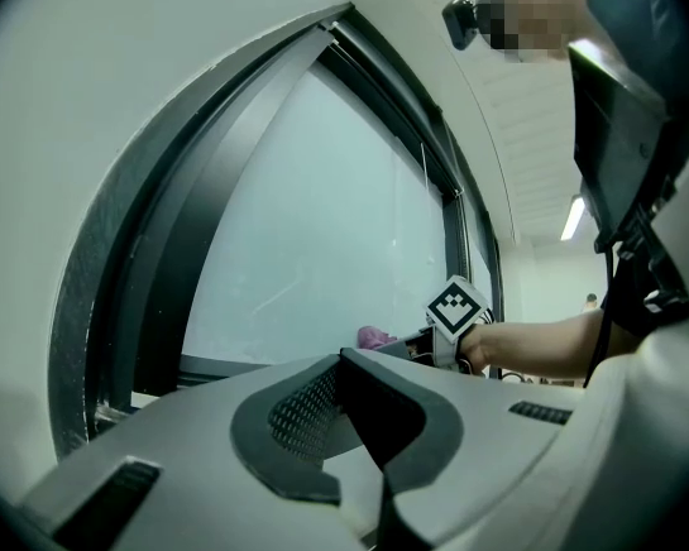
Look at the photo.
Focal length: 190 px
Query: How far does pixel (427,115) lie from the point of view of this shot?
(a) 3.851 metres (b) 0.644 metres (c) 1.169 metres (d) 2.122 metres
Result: c
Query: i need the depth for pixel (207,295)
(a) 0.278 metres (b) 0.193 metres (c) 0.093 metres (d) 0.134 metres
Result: b
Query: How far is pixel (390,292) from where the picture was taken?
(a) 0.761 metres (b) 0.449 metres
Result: b
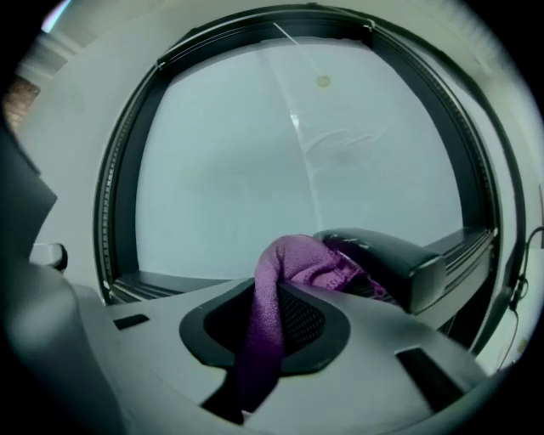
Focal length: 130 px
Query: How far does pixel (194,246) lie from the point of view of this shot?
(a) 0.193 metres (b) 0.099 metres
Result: a
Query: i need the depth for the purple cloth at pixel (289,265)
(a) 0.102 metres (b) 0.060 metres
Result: a
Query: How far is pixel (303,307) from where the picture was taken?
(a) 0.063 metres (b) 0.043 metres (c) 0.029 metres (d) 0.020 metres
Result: a
